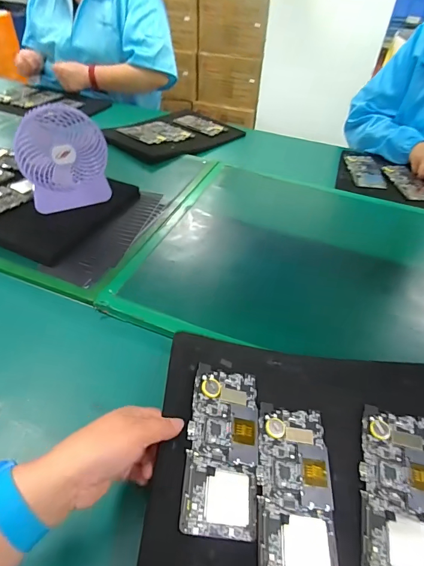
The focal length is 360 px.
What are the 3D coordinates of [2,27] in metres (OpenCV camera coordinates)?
(-0.962, -1.171, 1.652)

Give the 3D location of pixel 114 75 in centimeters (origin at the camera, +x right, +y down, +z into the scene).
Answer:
(-29.4, -62.3, 108.4)

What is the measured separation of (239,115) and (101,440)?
1.512 meters

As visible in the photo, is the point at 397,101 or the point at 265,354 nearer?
the point at 265,354

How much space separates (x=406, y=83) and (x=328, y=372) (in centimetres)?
83.2

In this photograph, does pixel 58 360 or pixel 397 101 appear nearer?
pixel 58 360

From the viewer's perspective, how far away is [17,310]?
71.2 centimetres

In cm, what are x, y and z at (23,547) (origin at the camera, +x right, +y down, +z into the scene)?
(-14.1, 19.8, 27.0)

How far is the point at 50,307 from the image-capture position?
0.739 metres

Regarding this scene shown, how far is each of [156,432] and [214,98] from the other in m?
1.517

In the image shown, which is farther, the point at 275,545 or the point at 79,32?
the point at 79,32

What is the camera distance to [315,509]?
0.344 metres

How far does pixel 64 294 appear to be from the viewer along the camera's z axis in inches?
21.45

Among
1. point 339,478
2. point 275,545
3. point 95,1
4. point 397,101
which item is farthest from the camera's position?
point 95,1

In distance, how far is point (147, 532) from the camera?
308 mm

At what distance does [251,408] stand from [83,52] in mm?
1154

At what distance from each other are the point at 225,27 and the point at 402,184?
0.998 metres

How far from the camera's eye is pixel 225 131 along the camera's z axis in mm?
999

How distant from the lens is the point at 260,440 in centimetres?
37.6

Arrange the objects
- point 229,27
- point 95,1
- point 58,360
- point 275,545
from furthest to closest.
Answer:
point 229,27 → point 95,1 → point 58,360 → point 275,545

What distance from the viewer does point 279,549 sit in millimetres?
321

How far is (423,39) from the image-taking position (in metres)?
0.847

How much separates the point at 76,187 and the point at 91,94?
0.665 metres
